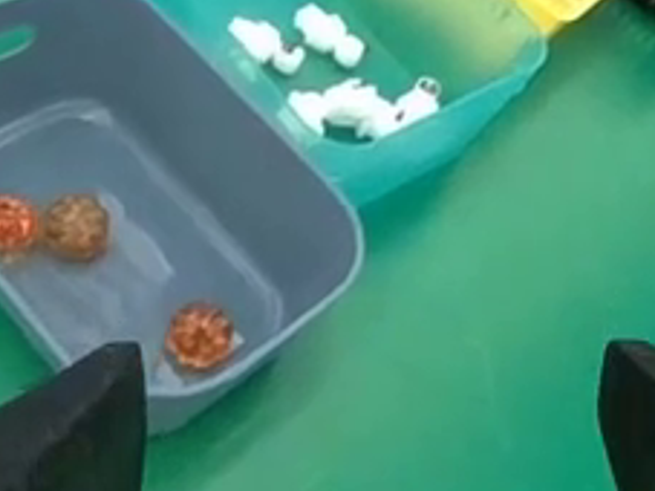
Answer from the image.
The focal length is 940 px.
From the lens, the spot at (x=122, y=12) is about 34.4 cm away.
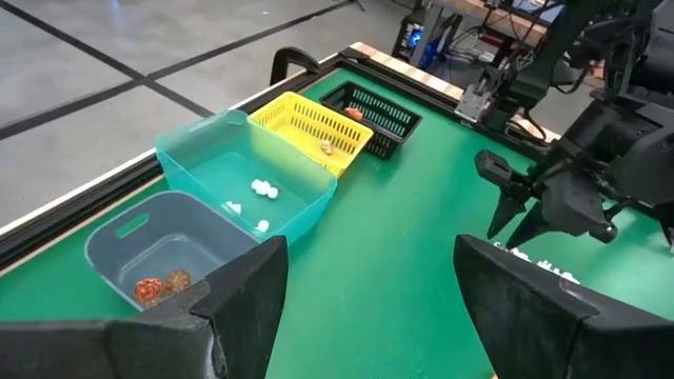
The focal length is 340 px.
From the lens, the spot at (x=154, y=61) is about 202.0 cm away.
